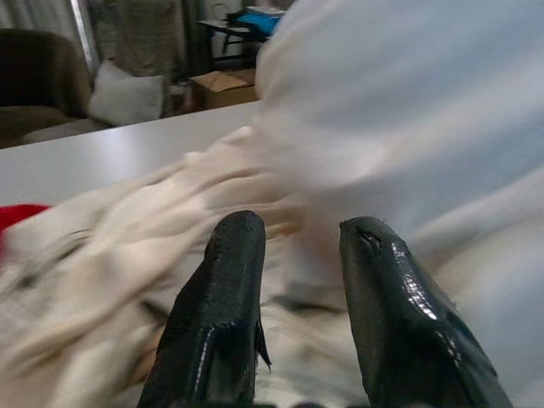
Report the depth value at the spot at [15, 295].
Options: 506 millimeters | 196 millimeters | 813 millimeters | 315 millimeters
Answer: 196 millimeters
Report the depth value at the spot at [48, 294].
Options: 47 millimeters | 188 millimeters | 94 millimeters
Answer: 188 millimeters
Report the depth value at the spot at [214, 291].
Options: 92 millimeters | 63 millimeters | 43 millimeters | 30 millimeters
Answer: 63 millimeters
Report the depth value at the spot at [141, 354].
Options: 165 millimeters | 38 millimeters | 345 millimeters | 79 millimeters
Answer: 165 millimeters
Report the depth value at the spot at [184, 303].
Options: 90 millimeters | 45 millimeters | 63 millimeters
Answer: 63 millimeters
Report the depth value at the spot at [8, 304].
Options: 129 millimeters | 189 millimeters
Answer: 189 millimeters
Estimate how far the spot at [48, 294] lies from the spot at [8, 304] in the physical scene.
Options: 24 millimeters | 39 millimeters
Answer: 24 millimeters
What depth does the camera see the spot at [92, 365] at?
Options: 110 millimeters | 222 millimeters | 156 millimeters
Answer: 156 millimeters
